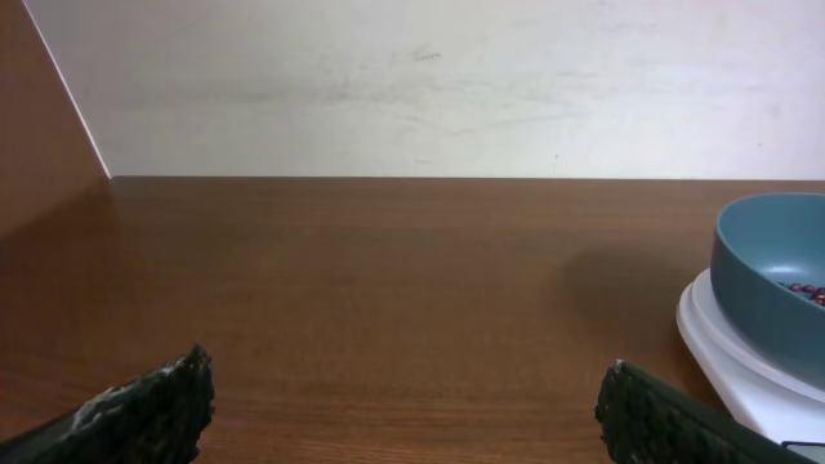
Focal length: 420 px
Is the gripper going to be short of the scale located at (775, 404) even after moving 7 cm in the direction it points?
yes
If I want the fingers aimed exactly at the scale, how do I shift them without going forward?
right by 21.9 cm / down by 13.1 cm
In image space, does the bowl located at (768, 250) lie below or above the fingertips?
above
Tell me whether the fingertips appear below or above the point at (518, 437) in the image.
above
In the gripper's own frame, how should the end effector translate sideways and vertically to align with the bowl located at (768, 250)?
right by 27.7 cm / down by 8.2 cm
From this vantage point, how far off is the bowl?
approximately 32.2 cm
